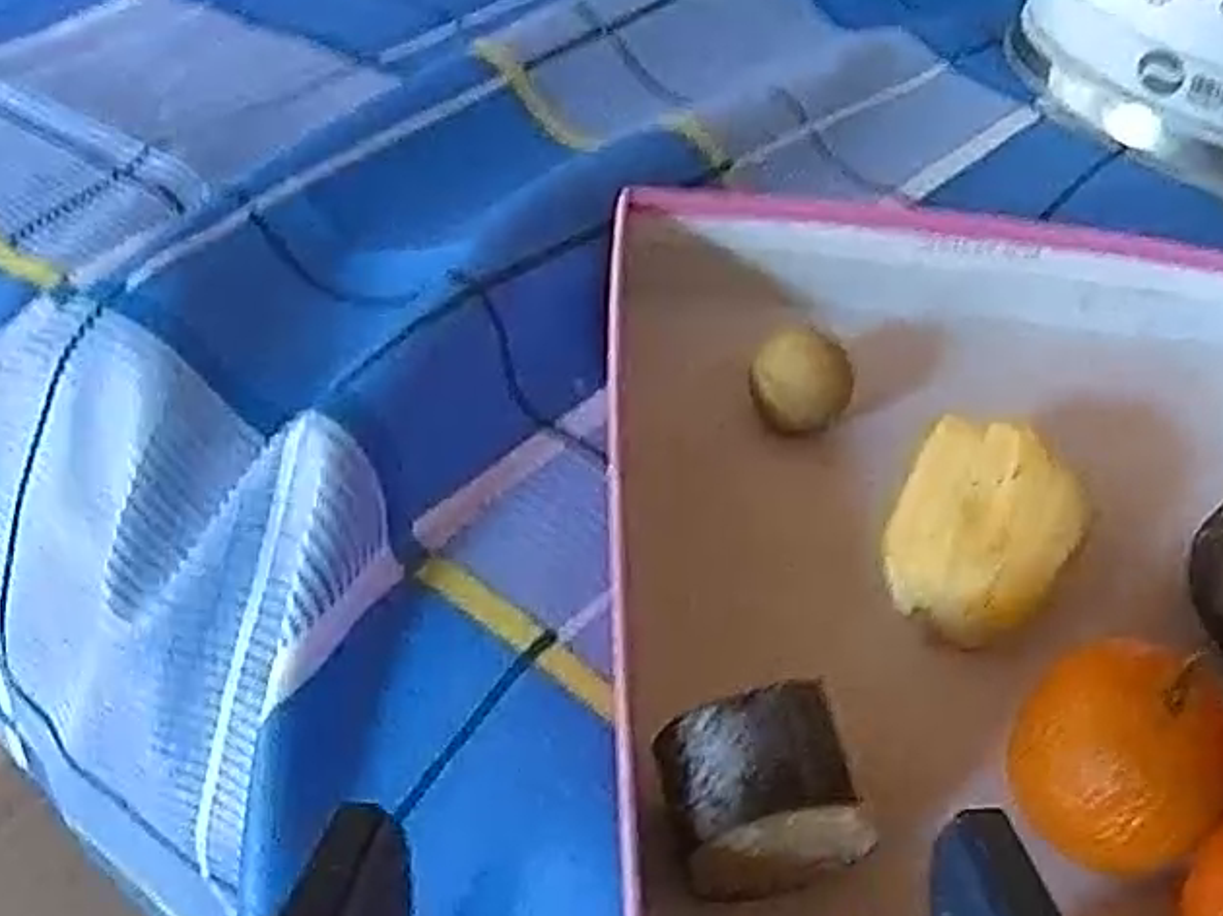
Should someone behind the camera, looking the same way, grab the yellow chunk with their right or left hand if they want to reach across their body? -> left
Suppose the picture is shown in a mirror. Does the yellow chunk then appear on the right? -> no
